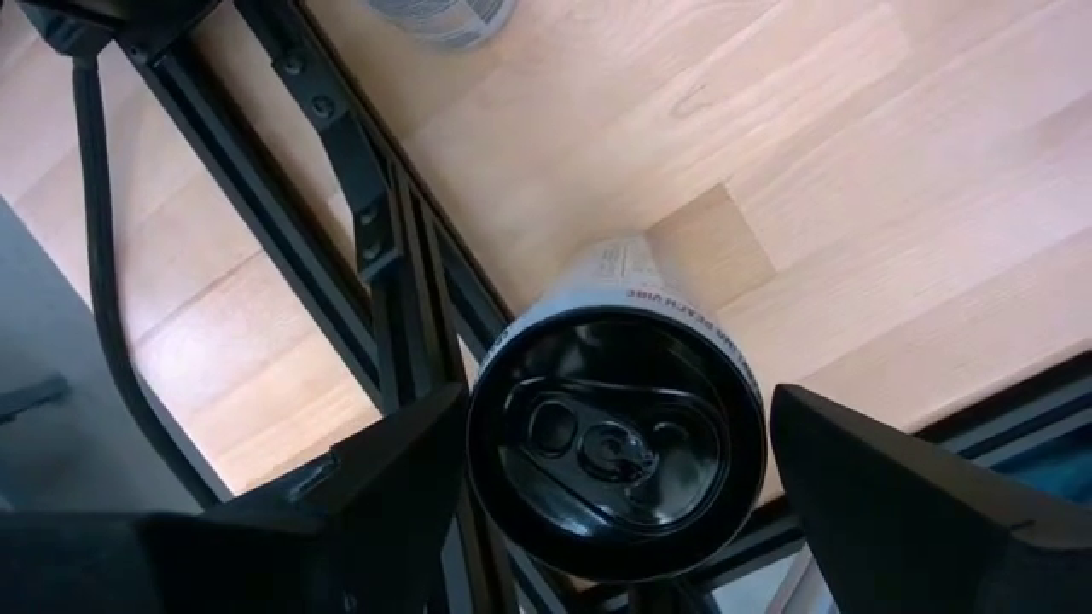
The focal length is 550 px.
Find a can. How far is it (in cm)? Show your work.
Location: (616, 420)
Endpoints: (517, 320), (716, 551)
Span in the image = sqrt((716 - 517)^2 + (551 - 320)^2) = 305 px
Real span ≈ 5.8 cm
Depth = focal length * real span / span in the image = 550 * 5.8 / 305 = 10.5 cm
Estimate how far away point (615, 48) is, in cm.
23.5
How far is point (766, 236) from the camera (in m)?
0.248
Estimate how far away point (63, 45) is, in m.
0.214
